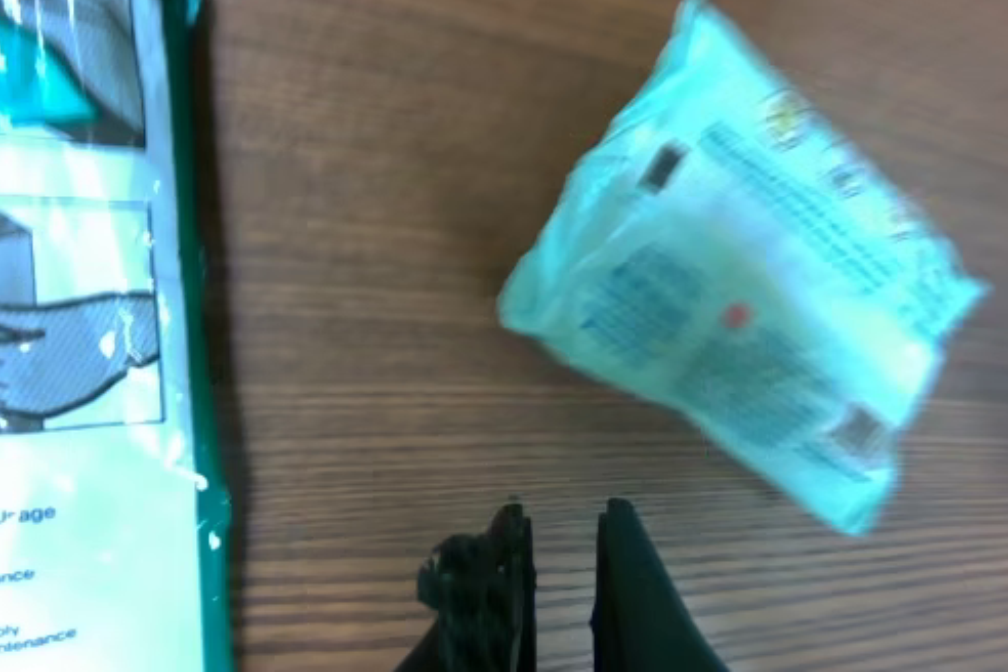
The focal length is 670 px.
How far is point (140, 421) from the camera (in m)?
0.12
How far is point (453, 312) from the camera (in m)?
0.15
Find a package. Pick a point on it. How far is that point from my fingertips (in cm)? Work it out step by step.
Where the fingertips would meet: at (564, 540), depth ≈ 9.5 cm
Package: at (740, 281), depth ≈ 14.8 cm
Ahead = object depth - fingertip depth = 14.8 - 9.5 = 5.3 cm
Right of the fingertips ≈ 3.9 cm
Down from the fingertips ≈ -3.9 cm
Straight-line distance = √(ahead² + right² + down²) = √(5.3² + 3.9² + (-3.9)²) = 7.6 cm
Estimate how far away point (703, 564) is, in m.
0.19
